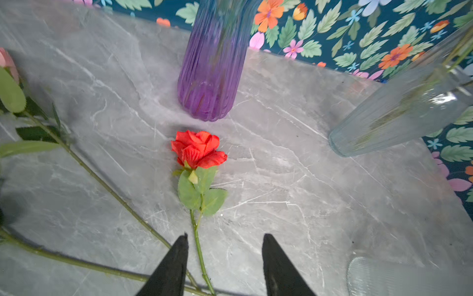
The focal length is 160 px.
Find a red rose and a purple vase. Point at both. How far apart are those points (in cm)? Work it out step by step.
Red rose: pixel (194, 147), depth: about 23.5 cm
Purple vase: pixel (217, 45), depth: about 20.1 cm
Gap in the image plane: about 12.1 cm
Depth gap = 23.5 - 20.1 = 3.4 cm
Distance = sqrt(gap in the image plane^2 + depth gap^2) = sqrt(12.1^2 + 3.4^2) = 12.6 cm
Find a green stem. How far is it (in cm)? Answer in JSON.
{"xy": [37, 250], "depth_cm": 18.1}
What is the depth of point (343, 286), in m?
0.269
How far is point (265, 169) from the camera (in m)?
0.313
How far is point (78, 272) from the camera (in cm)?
18.5
